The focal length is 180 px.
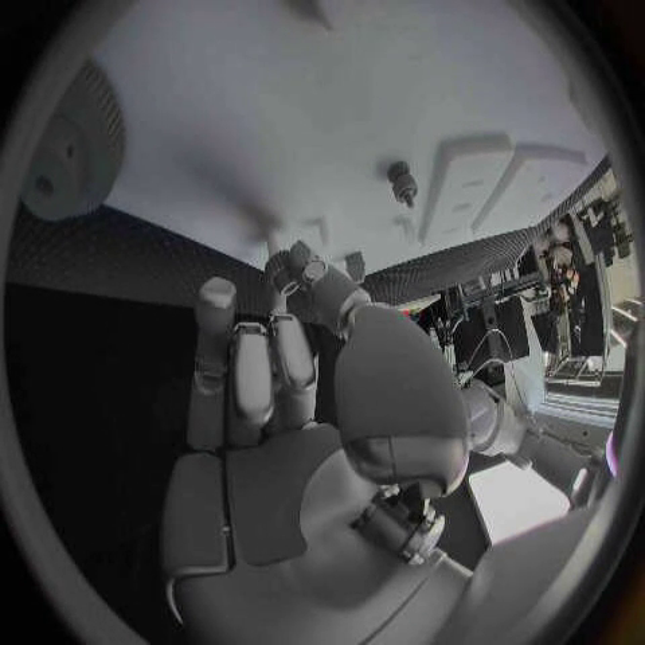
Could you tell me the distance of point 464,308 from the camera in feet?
2.83

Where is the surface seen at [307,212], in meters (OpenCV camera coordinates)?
(-0.007, -0.058, 0.111)

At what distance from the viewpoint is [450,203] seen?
104 mm

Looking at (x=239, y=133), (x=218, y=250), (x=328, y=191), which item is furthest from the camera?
(x=218, y=250)

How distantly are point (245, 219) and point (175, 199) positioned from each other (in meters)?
0.04

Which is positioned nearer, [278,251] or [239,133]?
[239,133]

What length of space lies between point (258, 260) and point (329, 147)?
102mm

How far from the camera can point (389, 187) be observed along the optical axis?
0.10 meters

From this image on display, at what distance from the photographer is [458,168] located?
2.86 inches

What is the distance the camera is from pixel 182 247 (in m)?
0.11

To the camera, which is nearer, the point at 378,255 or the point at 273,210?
the point at 273,210

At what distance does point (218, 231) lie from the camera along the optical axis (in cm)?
10.3

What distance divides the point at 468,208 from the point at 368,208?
0.09 meters

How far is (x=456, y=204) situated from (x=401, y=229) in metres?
0.05

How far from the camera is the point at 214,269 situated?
0.496 ft

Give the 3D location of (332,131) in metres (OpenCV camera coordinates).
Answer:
(0.007, -0.067, 0.062)

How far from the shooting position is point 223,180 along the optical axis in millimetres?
71

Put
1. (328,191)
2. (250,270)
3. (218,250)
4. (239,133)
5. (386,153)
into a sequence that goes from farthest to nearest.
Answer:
(250,270)
(218,250)
(328,191)
(386,153)
(239,133)

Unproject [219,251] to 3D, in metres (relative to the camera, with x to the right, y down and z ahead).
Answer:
(-0.080, -0.046, 0.131)

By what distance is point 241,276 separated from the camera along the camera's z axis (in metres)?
0.18

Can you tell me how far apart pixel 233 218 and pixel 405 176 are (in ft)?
0.33

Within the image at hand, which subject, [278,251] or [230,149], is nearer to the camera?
[230,149]

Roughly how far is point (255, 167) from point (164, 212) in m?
0.06
